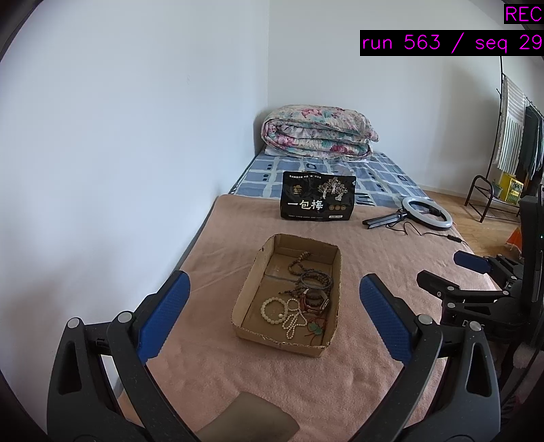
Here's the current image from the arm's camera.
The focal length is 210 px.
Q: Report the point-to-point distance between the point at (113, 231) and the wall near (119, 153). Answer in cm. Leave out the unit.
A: 13.3
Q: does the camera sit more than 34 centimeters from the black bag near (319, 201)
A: yes
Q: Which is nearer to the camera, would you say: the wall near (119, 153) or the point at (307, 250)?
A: wall near (119, 153)
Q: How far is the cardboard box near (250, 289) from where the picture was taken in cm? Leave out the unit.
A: 39.8
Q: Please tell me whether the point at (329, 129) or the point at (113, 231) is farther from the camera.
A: point at (329, 129)
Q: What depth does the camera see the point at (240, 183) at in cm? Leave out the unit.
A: 94.8
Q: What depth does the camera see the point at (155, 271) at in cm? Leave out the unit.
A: 40.3
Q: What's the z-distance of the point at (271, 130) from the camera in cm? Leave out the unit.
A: 119.6
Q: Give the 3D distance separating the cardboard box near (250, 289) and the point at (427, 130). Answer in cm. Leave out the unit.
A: 200.1
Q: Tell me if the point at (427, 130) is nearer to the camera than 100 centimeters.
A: no
